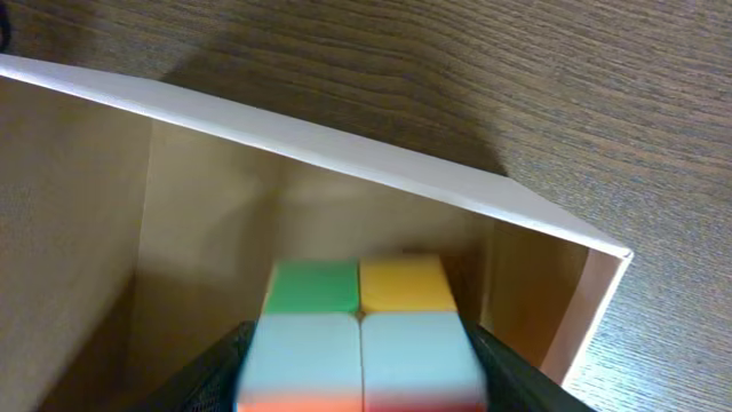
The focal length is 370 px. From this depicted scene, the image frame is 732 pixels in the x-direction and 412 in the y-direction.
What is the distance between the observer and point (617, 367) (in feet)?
0.634

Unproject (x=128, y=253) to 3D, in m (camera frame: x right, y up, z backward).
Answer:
(-0.131, -0.027, -0.207)

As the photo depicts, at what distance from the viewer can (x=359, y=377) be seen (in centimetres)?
7.4

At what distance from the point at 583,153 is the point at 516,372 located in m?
0.142

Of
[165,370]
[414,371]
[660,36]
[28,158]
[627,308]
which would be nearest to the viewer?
[414,371]

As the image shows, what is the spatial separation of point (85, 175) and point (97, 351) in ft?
0.351

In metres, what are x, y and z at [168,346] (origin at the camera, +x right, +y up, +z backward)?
(-0.119, -0.086, -0.225)

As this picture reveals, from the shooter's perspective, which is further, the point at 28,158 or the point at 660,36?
the point at 660,36

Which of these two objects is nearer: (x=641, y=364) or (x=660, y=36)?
(x=660, y=36)

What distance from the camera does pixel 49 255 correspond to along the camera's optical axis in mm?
156

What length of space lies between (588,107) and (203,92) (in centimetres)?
18.7

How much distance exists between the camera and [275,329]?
84mm

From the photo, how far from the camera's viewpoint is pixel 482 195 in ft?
0.315

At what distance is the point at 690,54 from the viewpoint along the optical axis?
0.159 m

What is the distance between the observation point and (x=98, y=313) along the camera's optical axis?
19.7 cm

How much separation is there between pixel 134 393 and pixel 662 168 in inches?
12.54

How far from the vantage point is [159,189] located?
204 millimetres

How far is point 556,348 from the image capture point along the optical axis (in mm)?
92

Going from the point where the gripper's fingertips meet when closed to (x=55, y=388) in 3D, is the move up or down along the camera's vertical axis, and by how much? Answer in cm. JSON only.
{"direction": "down", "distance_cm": 5.6}

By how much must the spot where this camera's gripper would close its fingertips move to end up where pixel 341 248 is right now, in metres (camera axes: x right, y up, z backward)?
(-0.011, 0.011, -0.103)

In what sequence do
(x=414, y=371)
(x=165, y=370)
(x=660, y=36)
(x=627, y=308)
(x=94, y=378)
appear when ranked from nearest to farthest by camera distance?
(x=414, y=371), (x=660, y=36), (x=627, y=308), (x=94, y=378), (x=165, y=370)

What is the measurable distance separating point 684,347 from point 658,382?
0.076 ft

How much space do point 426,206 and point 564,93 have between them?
8.2 centimetres

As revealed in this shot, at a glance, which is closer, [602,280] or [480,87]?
[602,280]

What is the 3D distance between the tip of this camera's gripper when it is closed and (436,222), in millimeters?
102

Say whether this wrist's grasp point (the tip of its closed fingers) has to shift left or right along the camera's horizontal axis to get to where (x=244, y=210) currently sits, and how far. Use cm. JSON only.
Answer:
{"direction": "left", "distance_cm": 6.4}

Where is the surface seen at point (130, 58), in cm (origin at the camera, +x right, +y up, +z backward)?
(-12.1, 7.6, -19.2)
